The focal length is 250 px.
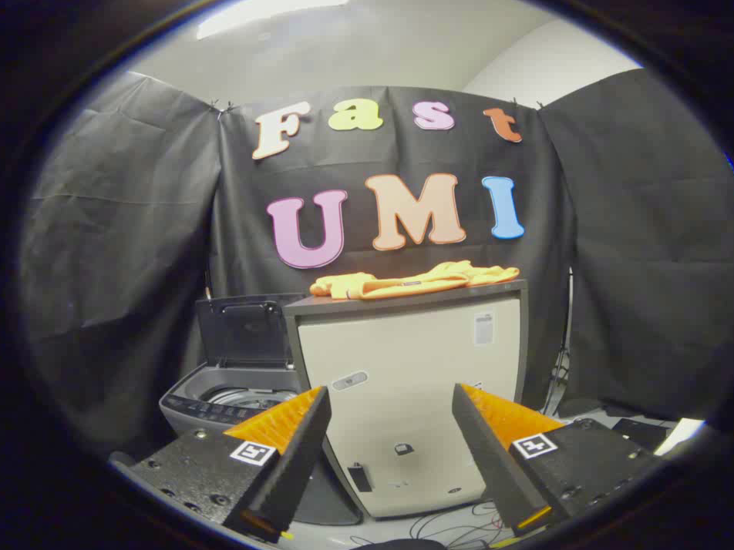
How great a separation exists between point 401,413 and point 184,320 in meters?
0.730

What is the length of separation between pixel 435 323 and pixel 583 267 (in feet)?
3.269

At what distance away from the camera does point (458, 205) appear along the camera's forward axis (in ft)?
2.700

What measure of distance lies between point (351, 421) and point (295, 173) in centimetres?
88.4

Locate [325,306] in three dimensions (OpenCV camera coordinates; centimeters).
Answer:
(-5.7, 4.8, 34.1)

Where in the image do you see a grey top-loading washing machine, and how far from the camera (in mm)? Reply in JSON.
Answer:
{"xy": [234, 399], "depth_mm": 547}

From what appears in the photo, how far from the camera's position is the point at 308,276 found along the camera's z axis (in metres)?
0.871

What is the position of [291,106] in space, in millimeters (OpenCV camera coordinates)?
(-351, -826, 812)

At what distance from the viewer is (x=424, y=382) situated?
1.162ft

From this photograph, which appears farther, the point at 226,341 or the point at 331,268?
the point at 331,268

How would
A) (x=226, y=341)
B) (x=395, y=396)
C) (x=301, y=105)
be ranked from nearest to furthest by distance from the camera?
(x=395, y=396)
(x=226, y=341)
(x=301, y=105)

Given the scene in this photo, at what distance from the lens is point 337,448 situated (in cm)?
35.8

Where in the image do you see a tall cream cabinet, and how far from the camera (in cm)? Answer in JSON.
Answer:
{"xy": [407, 383], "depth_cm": 35.4}

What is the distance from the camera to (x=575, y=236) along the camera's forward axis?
2.786 feet

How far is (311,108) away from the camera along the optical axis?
830 millimetres

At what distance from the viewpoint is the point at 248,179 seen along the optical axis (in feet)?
2.778

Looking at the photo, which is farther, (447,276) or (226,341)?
(226,341)

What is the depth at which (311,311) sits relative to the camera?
34.2 centimetres

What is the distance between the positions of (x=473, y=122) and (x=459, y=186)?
1.340ft

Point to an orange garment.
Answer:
[412,281]
